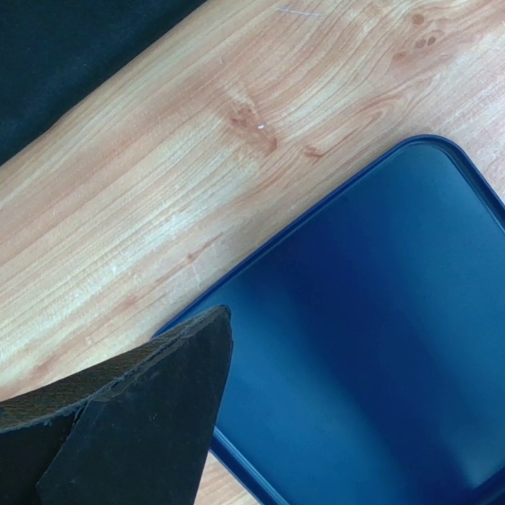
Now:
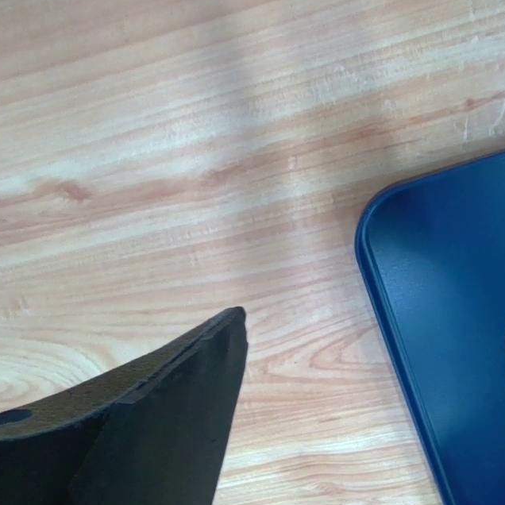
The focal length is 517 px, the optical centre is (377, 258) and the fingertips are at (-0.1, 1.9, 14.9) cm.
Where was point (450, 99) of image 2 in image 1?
[176, 259]
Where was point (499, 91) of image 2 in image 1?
[206, 242]
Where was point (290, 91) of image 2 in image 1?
[68, 294]
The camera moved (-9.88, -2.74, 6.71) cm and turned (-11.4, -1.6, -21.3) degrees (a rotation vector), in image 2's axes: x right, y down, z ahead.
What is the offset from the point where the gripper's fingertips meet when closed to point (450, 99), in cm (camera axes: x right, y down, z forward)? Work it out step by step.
Same point in image 1: (176, 259)
Lens distortion: small
With the camera's turn undone = (176, 259) rotated by (11.4, 1.6, 21.3) degrees = (219, 85)
Shift in x = 219 - 450 = -231 px
Pixels from centre = 219 - 377 = -158 px
Depth = (focal length * move right - pixels from centre * move ahead) / shift = (517 * (-9.88) - (-158) * 6.71) / (-231) = (-5107.96 - (-1060.18)) / (-231) = -4047.78 / (-231) = 17.5 cm
Right of the camera = (x - centre x) * depth / focal length = (450 - 377) * 17.5 / 517 = 2.5 cm
Down from the camera = (y - centre y) * depth / focal length = (99 - 258) * 17.5 / 517 = -5.4 cm
From the fingertips = (right, down, depth) - fingertips = (2.5, -5.4, 17.5) - (-0.1, 1.9, 14.9) = (2.6, -7.3, 2.6) cm
Between the fingers? no
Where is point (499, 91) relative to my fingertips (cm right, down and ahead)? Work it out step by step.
Same point in image 1: (206, 242)
Lens distortion: small
With the camera's turn undone = (206, 242) rotated by (11.4, 1.6, 21.3) degrees = (253, 79)
Shift in x = 253 - 499 = -246 px
Pixels from centre = 253 - 377 = -124 px
Depth = (focal length * move right - pixels from centre * move ahead) / shift = (517 * (-9.88) - (-124) * 6.71) / (-246) = (-5107.96 - (-832.04)) / (-246) = -4275.92 / (-246) = 17.4 cm
Right of the camera = (x - centre x) * depth / focal length = (499 - 377) * 17.4 / 517 = 4.1 cm
Down from the camera = (y - centre y) * depth / focal length = (91 - 258) * 17.4 / 517 = -5.6 cm
From the fingertips = (right, down, depth) - fingertips = (4.1, -5.6, 17.4) - (-0.1, 1.9, 14.9) = (4.2, -7.5, 2.5) cm
Between the fingers? no
